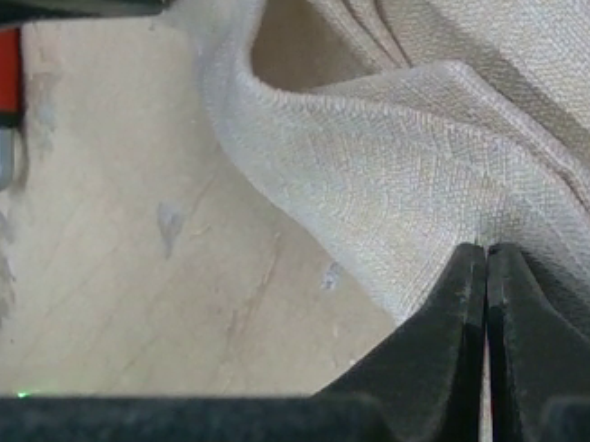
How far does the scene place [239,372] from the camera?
24.8 centimetres

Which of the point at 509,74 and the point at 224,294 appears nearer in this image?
the point at 509,74

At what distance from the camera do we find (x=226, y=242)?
0.249 m

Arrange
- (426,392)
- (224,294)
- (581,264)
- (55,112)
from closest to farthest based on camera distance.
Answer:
(426,392)
(581,264)
(224,294)
(55,112)

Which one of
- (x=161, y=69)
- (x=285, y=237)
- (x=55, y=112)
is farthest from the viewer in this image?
(x=55, y=112)

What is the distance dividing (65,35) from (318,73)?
18.1 centimetres

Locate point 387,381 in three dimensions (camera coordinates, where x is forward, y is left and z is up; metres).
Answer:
(0.084, -0.010, -0.017)

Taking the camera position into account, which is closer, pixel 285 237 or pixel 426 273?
pixel 426 273

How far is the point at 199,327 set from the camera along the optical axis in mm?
265

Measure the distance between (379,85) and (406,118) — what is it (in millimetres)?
13

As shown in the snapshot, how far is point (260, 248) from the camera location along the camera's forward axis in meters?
0.235

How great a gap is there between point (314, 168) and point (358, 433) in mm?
137

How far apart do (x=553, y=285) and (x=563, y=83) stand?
0.119 ft

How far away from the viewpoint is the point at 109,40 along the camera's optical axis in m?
0.305

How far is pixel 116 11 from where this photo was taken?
19.7 cm

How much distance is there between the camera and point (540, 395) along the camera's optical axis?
0.075 m

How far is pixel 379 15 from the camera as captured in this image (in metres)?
0.172

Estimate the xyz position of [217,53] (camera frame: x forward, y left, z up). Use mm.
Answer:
(189, 17, 39)

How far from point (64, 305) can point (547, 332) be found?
0.285m

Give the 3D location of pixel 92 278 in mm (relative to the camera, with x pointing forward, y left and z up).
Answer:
(327, 74, -21)

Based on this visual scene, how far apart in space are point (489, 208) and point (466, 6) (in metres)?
0.041

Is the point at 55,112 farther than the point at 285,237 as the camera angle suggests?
Yes

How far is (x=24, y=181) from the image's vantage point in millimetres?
379
